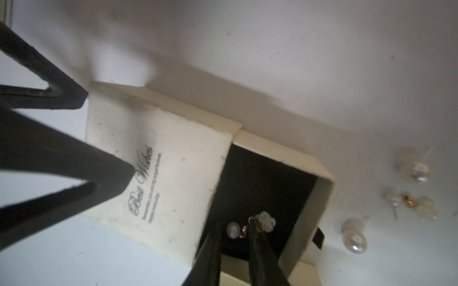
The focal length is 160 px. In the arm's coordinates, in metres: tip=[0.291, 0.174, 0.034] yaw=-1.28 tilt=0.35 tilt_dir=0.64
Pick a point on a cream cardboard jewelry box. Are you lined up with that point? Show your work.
Cream cardboard jewelry box: pixel (212, 174)
Where the gripper would land: (234, 211)
Offset right in the image ≈ -0.007 m
Offset up in the image ≈ 0.039 m
Image right, in the arm's axes = (cos(yaw), sin(yaw)) = (cos(-1.28), sin(-1.28)) = (0.287, -0.958)
Image up, in the arm's axes = (-sin(yaw), cos(yaw)) = (0.958, 0.287)
Move = offset right × image right + offset up × image up = -0.007 × (0.287, -0.958) + 0.039 × (0.958, 0.287) = (0.035, 0.018) m
New position = tip + move = (0.291, 0.174) + (0.035, 0.018) = (0.326, 0.192) m
Length of the move = √(0.035² + 0.018²) = 0.039 m
Lined up (within 0.02 m)? 0.039 ≥ 0.02, so no
